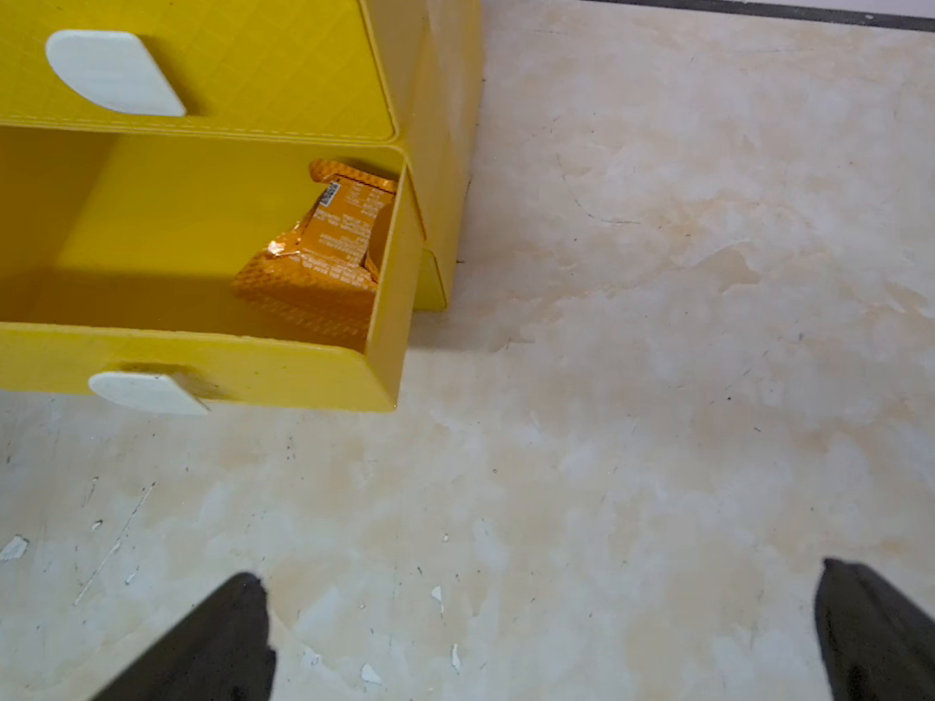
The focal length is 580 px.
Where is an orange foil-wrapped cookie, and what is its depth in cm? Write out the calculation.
Location: (310, 278)
Endpoints: (295, 324), (344, 164)
Size in the image = √((344 − 295)² + (324 − 164)²) = 167 px
Actual size ≈ 7.9 cm
Distance from the camera = focal length × actual size ÷ size in the image = 580 × 7.9 ÷ 167 = 27.4 cm
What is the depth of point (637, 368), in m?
0.36
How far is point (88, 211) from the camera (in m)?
0.30
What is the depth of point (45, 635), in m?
0.29
